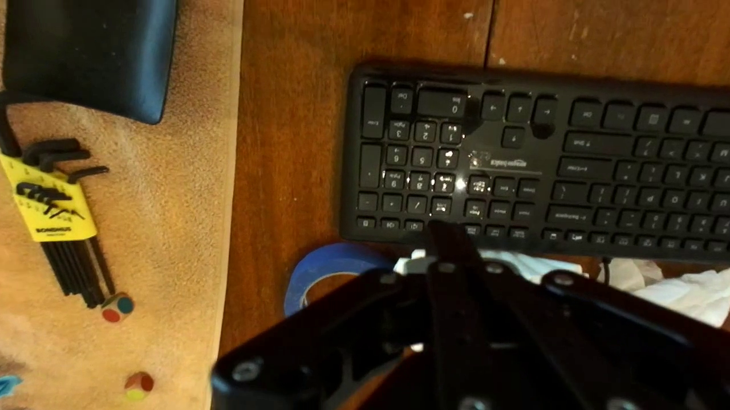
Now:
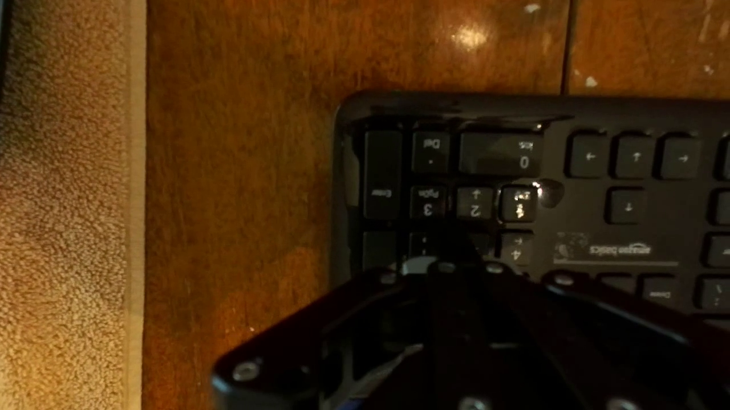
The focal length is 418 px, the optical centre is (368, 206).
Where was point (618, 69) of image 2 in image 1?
[519, 54]
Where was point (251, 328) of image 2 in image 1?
[295, 198]
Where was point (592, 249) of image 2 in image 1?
[492, 162]
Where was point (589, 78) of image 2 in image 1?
[501, 59]
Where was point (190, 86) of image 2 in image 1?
[265, 53]
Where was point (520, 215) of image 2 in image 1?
[451, 140]
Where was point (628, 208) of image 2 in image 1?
[514, 139]
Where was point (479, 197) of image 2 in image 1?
[428, 129]
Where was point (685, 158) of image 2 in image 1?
[548, 111]
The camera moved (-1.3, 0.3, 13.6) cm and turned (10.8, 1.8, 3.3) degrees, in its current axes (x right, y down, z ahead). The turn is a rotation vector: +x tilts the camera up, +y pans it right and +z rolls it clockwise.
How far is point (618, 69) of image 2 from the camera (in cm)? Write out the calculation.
Match in image 1: (519, 54)
Lens distortion: small
Corrected for the turn = (519, 54) rotated by (-10.8, -1.8, -3.3) degrees = (491, 132)
Shift in x = 491 - 618 = -127 px
Pixels from centre = 491 - 368 = 123 px
Depth = (focal length * move right - pixels from centre * move ahead) / shift = (418 * (-1.3) - 123 * 13.6) / (-127) = (-543.4 - 1672.8) / (-127) = -2216.2 / (-127) = 17.5 cm
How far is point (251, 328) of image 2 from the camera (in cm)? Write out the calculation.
Match in image 1: (295, 198)
Lens distortion: small
Corrected for the turn = (295, 198) rotated by (-10.8, -1.8, -3.3) degrees = (282, 282)
Shift in y = 282 - 328 = -46 px
Pixels from centre = 282 - 206 = 76 px
Depth = (focal length * move down - pixels from centre * move ahead) / shift = (418 * 0.3 - 76 * 13.6) / (-46) = (125.4 - 1033.6) / (-46) = -908.2 / (-46) = 19.7 cm
